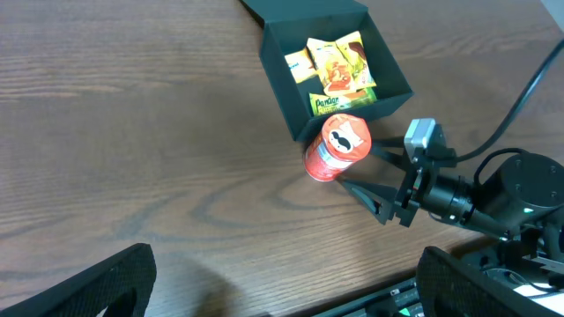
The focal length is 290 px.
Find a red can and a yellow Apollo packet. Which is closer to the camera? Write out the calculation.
Red can: at (341, 144), depth ≈ 37.4 cm
Yellow Apollo packet: at (349, 43), depth ≈ 52.6 cm
Depths: 37.4 < 52.6
Closer: red can
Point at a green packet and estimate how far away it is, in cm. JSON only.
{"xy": [326, 105], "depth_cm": 48.6}
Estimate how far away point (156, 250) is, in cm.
37.7
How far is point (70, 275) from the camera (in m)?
0.35
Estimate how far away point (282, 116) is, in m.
0.49
